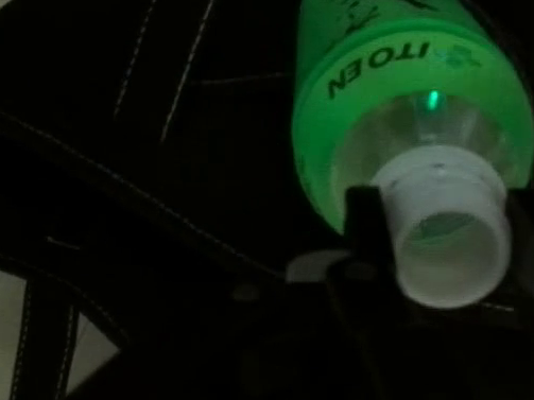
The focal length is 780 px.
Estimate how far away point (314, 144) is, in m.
0.205
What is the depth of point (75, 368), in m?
0.628
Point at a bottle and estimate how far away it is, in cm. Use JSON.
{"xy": [413, 114], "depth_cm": 18.6}
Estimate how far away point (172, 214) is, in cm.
37.9
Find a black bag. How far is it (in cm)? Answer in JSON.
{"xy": [83, 151], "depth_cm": 37.3}
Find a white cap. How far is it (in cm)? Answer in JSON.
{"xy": [442, 185], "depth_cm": 16.3}
